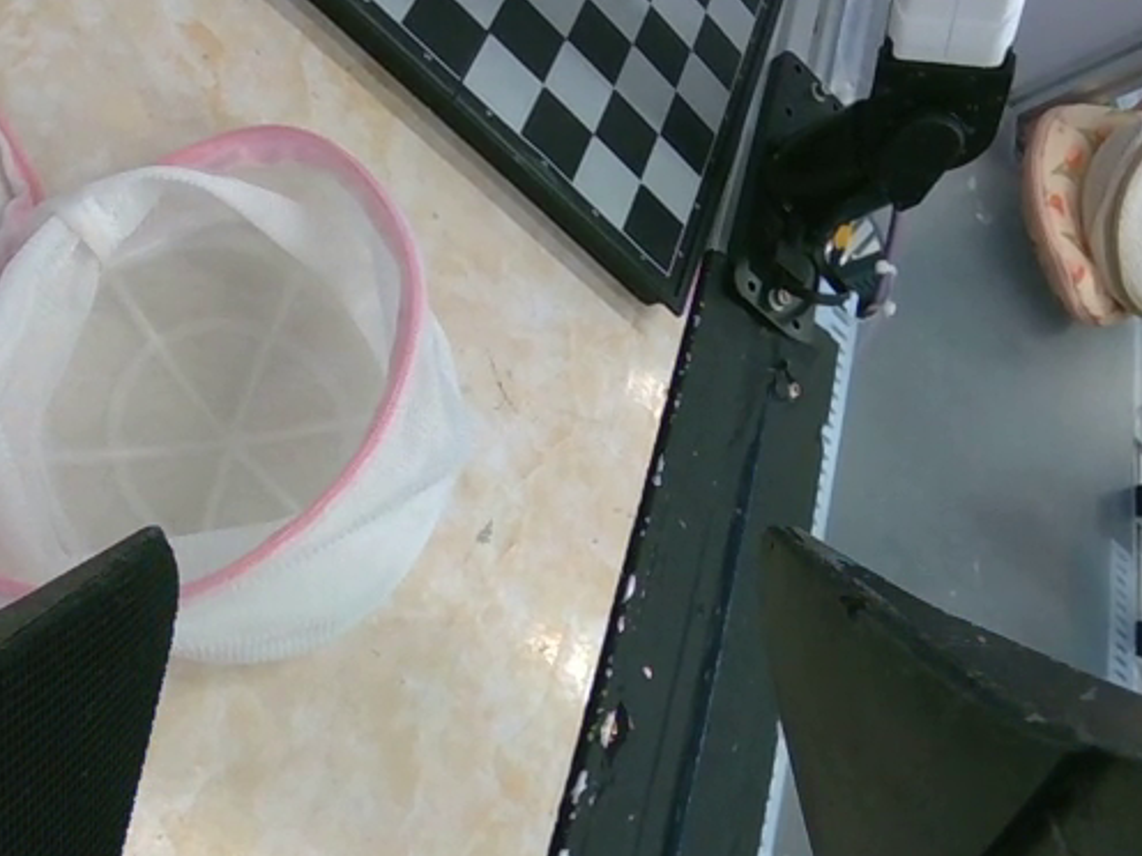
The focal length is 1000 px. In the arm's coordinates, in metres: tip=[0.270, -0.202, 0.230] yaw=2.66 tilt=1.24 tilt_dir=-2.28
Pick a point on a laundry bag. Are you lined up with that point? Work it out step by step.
Laundry bag: pixel (203, 392)
Spot straight below the gripper: (98, 652)
Error right in the image ≈ 0.026 m
Error up in the image ≈ 0.093 m
Image right, in the arm's axes = (cos(yaw), sin(yaw)) = (cos(2.66), sin(2.66)) = (-0.886, 0.463)
Image up, in the arm's axes = (-sin(yaw), cos(yaw)) = (-0.463, -0.886)
Move = error right × image right + error up × image up = 0.026 × (-0.886, 0.463) + 0.093 × (-0.463, -0.886) = (-0.066, -0.070) m
Goal = tip + move = (0.270, -0.202) + (-0.066, -0.070) = (0.204, -0.272) m
Length of the move = √((-0.066)² + (-0.070)²) = 0.096 m
Lined up (within 0.02 m)? 0.096 ≥ 0.02, so no
